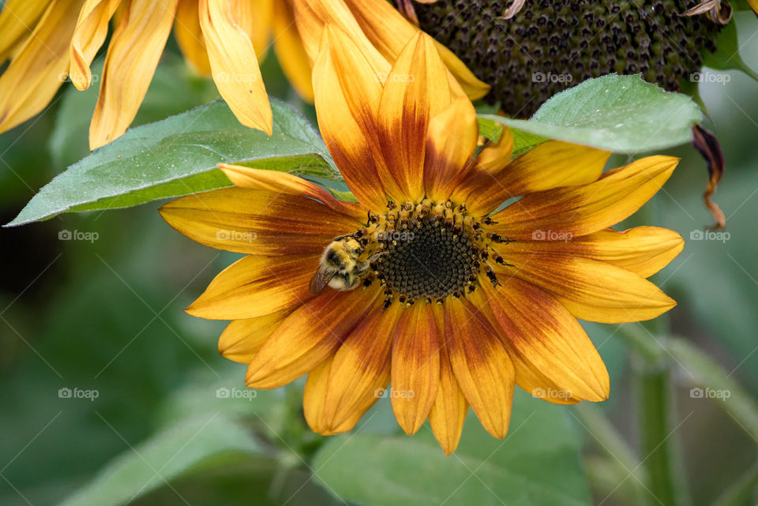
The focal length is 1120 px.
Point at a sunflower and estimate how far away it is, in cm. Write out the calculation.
Location: (425, 255)
Edge pixels: (169, 223), (662, 267)
Apparent size = sqrt((662 - 169)^2 + (267 - 223)^2) = 495 px
Real size ≈ 13.5 cm
Distance from the camera = focal length * real size / apparent size = 1120 * 13.5 / 495 = 30.5 cm
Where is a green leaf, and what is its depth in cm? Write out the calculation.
Location: (181, 159)
Edge pixels: (8, 223), (316, 133)
Apparent size = sqrt((316 - 8)^2 + (223 - 133)^2) = 321 px
Real size ≈ 8.4 cm
Distance from the camera = focal length * real size / apparent size = 1120 * 8.4 / 321 = 29.3 cm
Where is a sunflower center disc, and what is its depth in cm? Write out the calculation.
Location: (428, 260)
Edge pixels: (377, 264), (477, 257)
Apparent size = sqrt((477 - 377)^2 + (264 - 257)^2) = 100 px
Real size ≈ 2.9 cm
Distance from the camera = focal length * real size / apparent size = 1120 * 2.9 / 100 = 32.5 cm
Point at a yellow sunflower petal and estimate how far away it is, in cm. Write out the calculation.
Location: (257, 222)
Edge pixels: (160, 212), (356, 228)
Apparent size = sqrt((356 - 160)^2 + (228 - 212)^2) = 197 px
Real size ≈ 5.2 cm
Distance from the camera = focal length * real size / apparent size = 1120 * 5.2 / 197 = 29.6 cm
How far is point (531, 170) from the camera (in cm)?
28.4
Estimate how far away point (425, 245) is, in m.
0.324
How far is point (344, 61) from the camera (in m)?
0.288
